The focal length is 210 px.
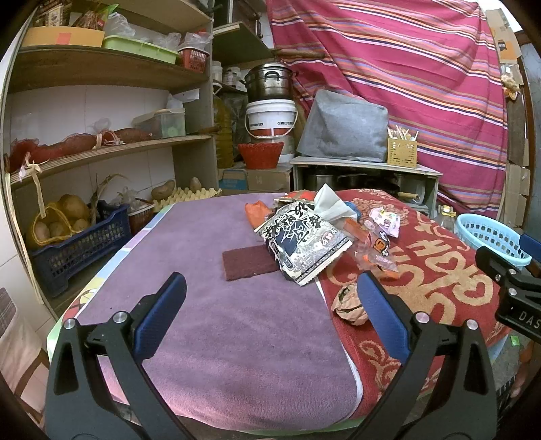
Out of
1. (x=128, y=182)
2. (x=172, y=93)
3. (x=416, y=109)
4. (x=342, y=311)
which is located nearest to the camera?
(x=342, y=311)

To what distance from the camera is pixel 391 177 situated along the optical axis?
1.046 meters

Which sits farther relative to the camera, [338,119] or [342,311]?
[338,119]

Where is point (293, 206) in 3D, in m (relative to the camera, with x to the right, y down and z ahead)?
(0.035, -0.014, 0.317)

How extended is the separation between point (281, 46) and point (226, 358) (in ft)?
5.233

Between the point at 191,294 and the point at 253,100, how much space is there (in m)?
1.119

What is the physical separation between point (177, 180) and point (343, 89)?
1116mm

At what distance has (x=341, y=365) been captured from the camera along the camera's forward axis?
14.3cm

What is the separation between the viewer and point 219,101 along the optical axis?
39.18 inches

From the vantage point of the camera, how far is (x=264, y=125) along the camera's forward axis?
1085 mm

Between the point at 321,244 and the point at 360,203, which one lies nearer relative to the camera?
the point at 321,244

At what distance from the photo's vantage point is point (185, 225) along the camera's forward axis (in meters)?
0.458

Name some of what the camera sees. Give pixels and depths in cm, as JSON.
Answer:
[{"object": "crumpled brown paper ball", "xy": [350, 303], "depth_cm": 18.4}]

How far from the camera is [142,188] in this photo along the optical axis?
0.813 metres

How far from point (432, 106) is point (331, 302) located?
1.424m

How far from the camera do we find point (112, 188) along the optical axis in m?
0.647

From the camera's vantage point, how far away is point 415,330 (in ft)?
0.189

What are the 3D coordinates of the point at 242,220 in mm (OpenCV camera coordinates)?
(-62, 11, 468)
